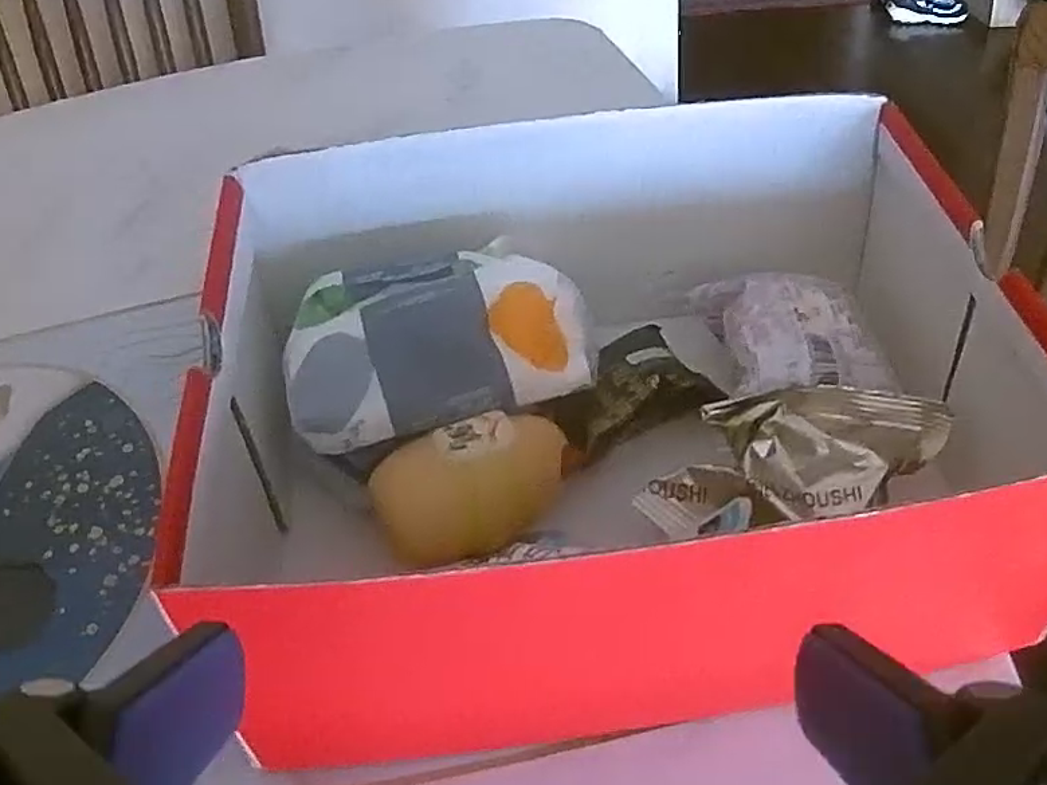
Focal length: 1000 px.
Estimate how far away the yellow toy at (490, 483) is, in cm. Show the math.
Real size ≈ 7.1 cm
Opposite edges: (378, 522), (566, 458)
Size in pixels = √((566 − 378)² + (522 − 458)²) = 199 px
Depth = focal length × real size / size in pixels = 1000 × 7.1 / 199 = 35.7 cm
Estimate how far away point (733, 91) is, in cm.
219.7
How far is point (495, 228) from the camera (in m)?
0.418
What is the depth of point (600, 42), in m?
0.687
